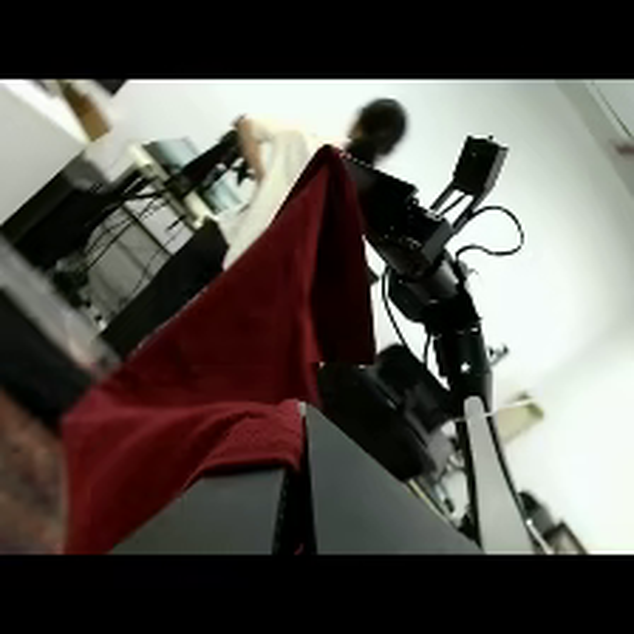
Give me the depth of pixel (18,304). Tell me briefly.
Around 3.3 ft.
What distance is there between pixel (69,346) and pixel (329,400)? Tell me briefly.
Around 3.8 ft.
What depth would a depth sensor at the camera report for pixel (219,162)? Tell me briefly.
Close to 8.6 ft.
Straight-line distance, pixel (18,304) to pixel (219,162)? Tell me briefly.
roughly 5.6 ft
